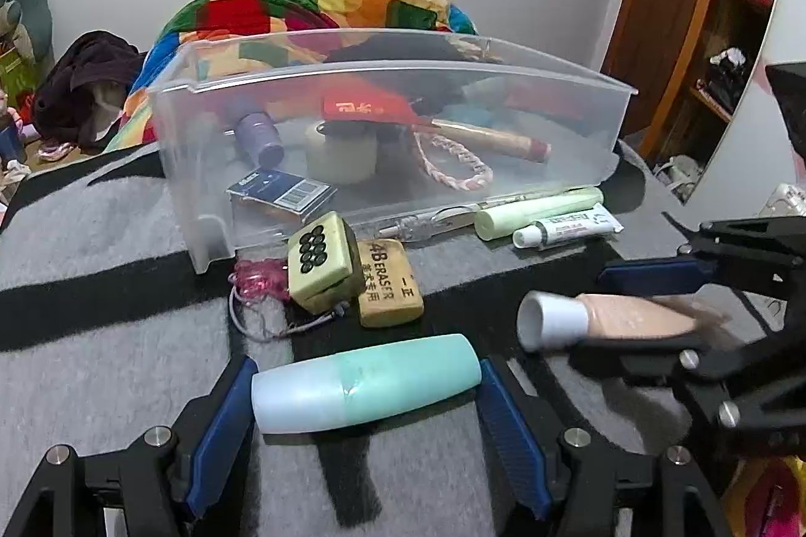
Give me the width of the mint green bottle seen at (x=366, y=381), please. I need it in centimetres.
Around 2.3 cm, I'd say.
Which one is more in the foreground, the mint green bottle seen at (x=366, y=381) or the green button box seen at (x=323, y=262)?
I'd say the mint green bottle.
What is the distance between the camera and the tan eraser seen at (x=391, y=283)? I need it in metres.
That's 0.144 m.
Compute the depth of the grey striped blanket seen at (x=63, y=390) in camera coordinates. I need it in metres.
Around 0.103 m.
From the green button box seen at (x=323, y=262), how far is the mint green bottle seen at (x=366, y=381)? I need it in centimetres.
That's roughly 4.7 cm.
